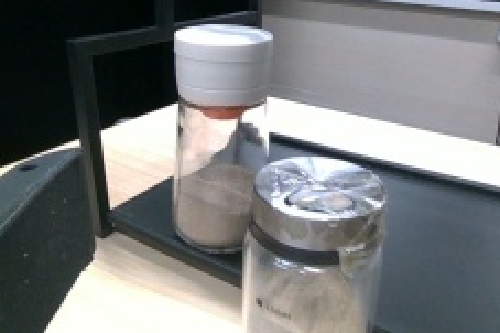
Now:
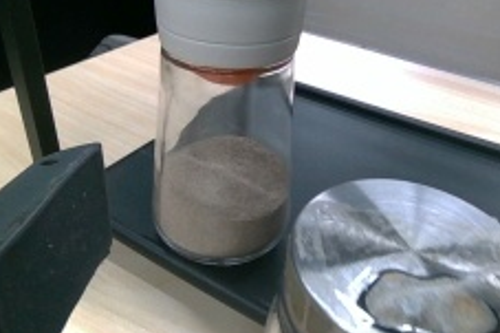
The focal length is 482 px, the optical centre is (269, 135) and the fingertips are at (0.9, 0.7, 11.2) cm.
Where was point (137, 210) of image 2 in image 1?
[161, 219]
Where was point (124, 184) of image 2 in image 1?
[149, 206]
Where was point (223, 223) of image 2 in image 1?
[222, 216]
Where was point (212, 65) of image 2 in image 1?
[212, 103]
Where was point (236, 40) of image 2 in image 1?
[225, 87]
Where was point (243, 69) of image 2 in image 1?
[232, 106]
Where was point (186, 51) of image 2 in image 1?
[195, 96]
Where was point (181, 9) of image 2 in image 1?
[192, 70]
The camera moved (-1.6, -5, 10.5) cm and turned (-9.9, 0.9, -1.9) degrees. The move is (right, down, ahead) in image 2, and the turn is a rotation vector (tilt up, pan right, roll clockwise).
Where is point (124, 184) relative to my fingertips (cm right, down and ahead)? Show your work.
Match in image 1: (149, 206)
Lens distortion: small
Corrected for the turn = (149, 206) rotated by (9.9, -0.9, 1.9) degrees = (141, 118)
Parallax in y = 118 - 184 = -66 px
Pixels from centre = 118 - 135 = -17 px
Depth = (focal length · move down - pixels from centre · move ahead) / parallax = (482 · (-5) - (-17) · 10.5) / (-66) = (-2410 - (-178.5)) / (-66) = -2231.5 / (-66) = 33.8 cm
Right of the camera = (x - centre x) · depth / focal length = (124 - 269) · 33.8 / 482 = -10.2 cm
Down from the camera = (y - centre y) · depth / focal length = (184 - 135) · 33.8 / 482 = 3.4 cm
From the fingertips = (right, down, depth) - fingertips = (-10.2, 3.4, 33.8) - (0.9, 0.7, 11.2) = (-11.1, 2.7, 22.6) cm
Between the fingers? no
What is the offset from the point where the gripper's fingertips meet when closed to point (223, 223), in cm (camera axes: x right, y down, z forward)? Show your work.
Match in image 1: (222, 216)
Lens distortion: small
Corrected for the turn = (222, 216) rotated by (9.9, -0.9, 1.9) degrees = (214, 130)
Parallax in y = 130 - 223 = -93 px
Pixels from centre = 130 - 135 = -5 px
Depth = (focal length · move down - pixels from centre · move ahead) / parallax = (482 · (-5) - (-5) · 10.5) / (-93) = (-2410 - (-52.5)) / (-93) = -2357.5 / (-93) = 25.3 cm
Right of the camera = (x - centre x) · depth / focal length = (223 - 269) · 25.3 / 482 = -2.4 cm
Down from the camera = (y - centre y) · depth / focal length = (223 - 135) · 25.3 / 482 = 4.6 cm
From the fingertips = (right, down, depth) - fingertips = (-2.4, 4.6, 25.3) - (0.9, 0.7, 11.2) = (-3.3, 3.9, 14.1) cm
Between the fingers? no
